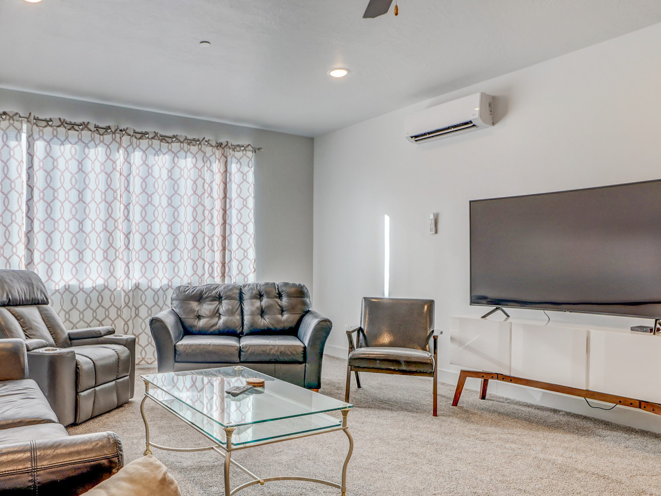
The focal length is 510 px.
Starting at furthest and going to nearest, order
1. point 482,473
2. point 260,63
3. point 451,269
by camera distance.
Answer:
point 451,269
point 260,63
point 482,473

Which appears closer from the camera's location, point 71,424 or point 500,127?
point 71,424

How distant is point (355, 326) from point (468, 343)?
1.92m

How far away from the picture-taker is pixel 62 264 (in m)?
4.39

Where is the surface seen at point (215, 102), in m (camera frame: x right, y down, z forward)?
(-1.13, -1.39, 4.89)

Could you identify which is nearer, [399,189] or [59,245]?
[59,245]

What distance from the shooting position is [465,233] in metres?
4.70

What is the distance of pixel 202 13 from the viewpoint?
315 centimetres

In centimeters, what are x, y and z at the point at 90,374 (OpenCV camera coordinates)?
(-156, 82, 305)

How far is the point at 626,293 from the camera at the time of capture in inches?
134

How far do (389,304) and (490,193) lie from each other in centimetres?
123

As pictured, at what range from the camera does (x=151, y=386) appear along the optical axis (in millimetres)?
2625

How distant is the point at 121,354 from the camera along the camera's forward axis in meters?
3.45

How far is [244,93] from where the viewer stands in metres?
4.65

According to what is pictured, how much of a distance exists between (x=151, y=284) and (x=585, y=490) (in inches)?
155

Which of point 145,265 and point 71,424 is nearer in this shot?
point 71,424

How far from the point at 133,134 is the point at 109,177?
0.50 meters

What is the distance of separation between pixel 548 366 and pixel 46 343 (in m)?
3.33

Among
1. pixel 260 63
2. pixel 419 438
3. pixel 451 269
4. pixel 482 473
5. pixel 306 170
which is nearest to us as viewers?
pixel 482 473

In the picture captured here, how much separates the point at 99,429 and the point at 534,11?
12.1 ft

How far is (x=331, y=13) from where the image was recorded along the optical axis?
325 centimetres

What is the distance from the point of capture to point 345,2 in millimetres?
3132

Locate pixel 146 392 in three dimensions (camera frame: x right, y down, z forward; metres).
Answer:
(-1.01, 0.79, 2.63)
